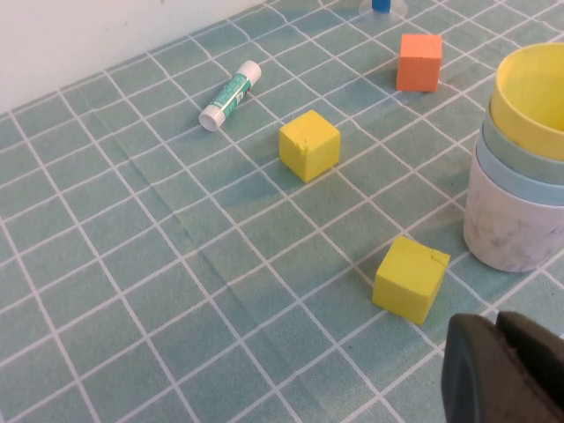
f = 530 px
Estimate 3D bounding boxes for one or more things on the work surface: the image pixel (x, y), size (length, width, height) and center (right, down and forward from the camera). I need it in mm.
yellow cube: [408, 280], [36, 36, 36], [83, 47, 345] mm
yellow cube: [309, 144], [38, 35, 39], [22, -48, 429] mm

